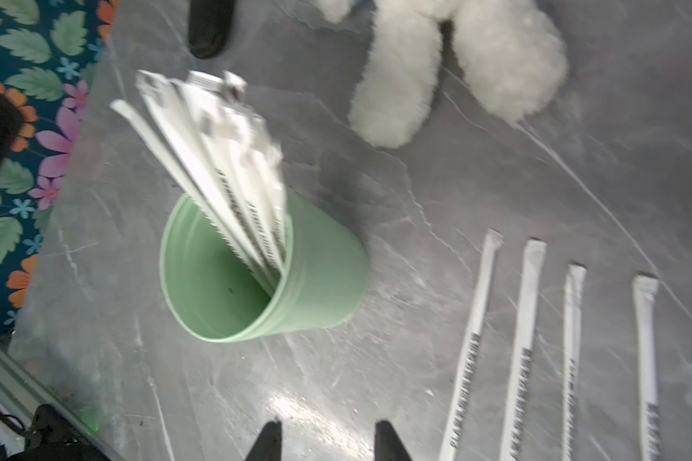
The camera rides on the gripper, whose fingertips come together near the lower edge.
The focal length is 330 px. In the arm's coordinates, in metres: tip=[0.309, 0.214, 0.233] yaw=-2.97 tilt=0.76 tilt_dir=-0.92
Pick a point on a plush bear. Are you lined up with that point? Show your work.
Plush bear: pixel (507, 42)
Where the gripper would land if it went straight down: (418, 363)
Offset right in the picture ≈ 0.085 m
Offset up in the picture ≈ 0.226 m
Picture right, in the arm's axes = (cos(yaw), sin(yaw)) = (cos(-2.97), sin(-2.97)) = (-0.985, -0.171)
Picture up, in the arm's axes = (-sin(yaw), cos(yaw)) = (0.171, -0.985)
Move = offset right × picture right + offset up × picture up = 0.085 × (-0.985, -0.171) + 0.226 × (0.171, -0.985) = (-0.045, -0.237) m
Target = tip + move = (0.309, 0.214) + (-0.045, -0.237) = (0.264, -0.023) m
Length of the move = √((-0.045)² + (-0.237)²) = 0.241 m
Lined up (within 0.02 m)? 0.241 ≥ 0.02, so no
